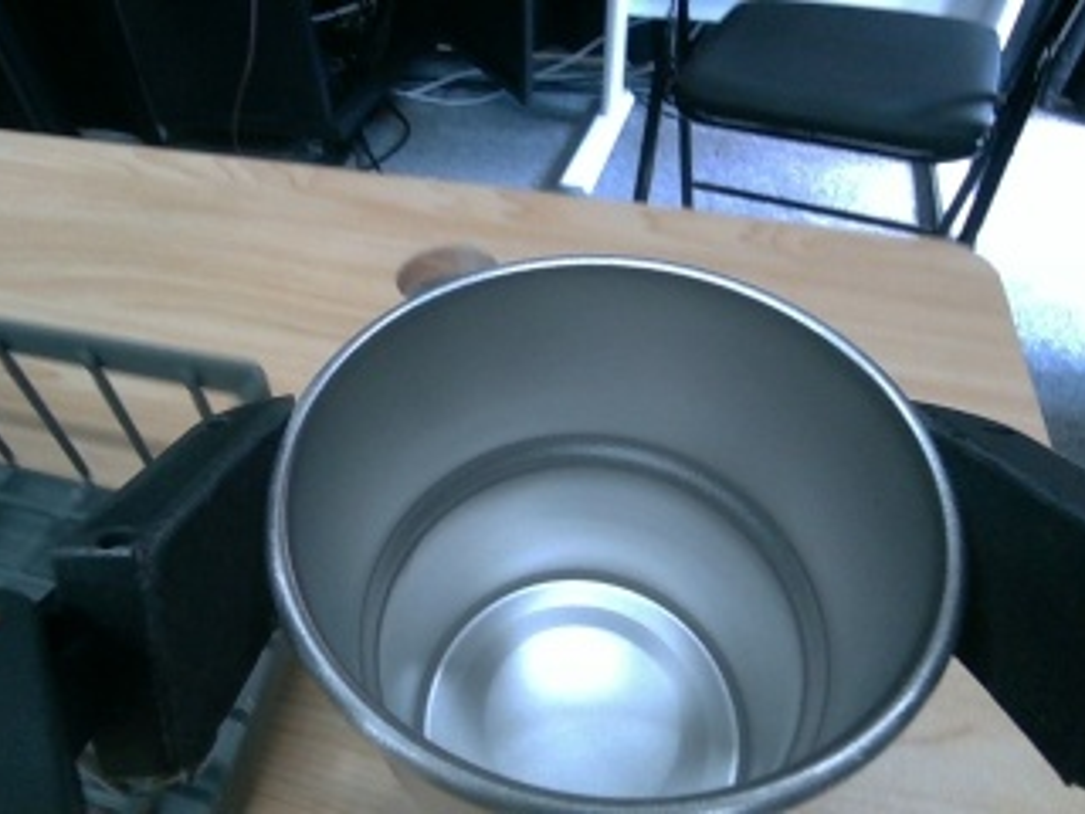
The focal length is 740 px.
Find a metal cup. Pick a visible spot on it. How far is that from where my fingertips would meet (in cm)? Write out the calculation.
Where the fingertips would meet: pixel (575, 449), depth ≈ 11.2 cm
Metal cup: pixel (615, 527), depth ≈ 12.7 cm
Ahead = object depth - fingertip depth = 12.7 - 11.2 = 1.5 cm
Right of the fingertips ≈ 0.8 cm
Down from the fingertips ≈ 1.4 cm
Total distance = √(ahead² + right² + down²) = √(1.5² + 0.8² + 1.4²) = 2.2 cm
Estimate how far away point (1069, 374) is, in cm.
115.5
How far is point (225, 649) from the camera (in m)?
0.072
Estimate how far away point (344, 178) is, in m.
0.423
